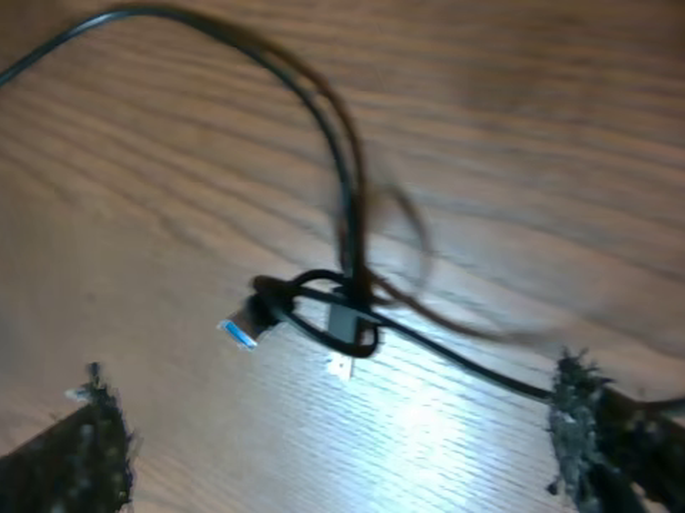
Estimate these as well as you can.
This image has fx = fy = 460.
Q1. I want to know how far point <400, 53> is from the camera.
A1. Approximately 173 mm.

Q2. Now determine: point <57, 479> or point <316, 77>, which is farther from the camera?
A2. Point <316, 77>.

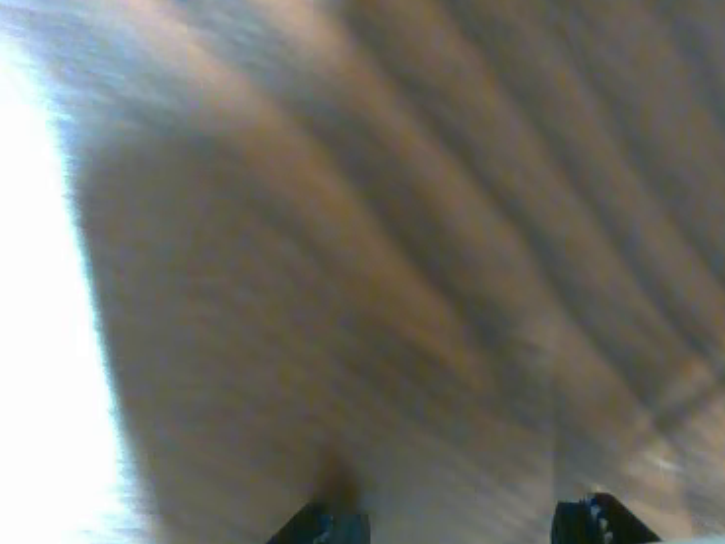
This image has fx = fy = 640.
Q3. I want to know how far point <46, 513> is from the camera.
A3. Approximately 87 mm.

